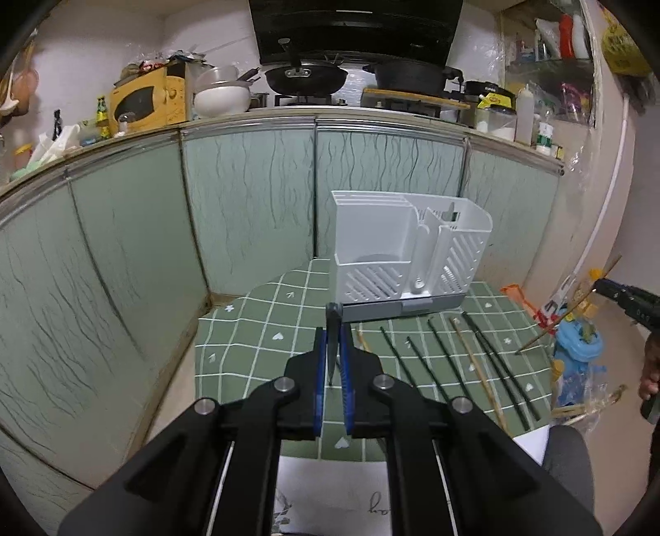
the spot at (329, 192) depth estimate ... 74 cm
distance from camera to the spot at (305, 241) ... 84 cm
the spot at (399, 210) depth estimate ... 32 cm
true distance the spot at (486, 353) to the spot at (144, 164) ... 90 cm
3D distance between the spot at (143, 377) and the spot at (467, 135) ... 120 cm
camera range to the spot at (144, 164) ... 51 cm
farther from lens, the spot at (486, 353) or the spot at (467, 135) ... the spot at (467, 135)
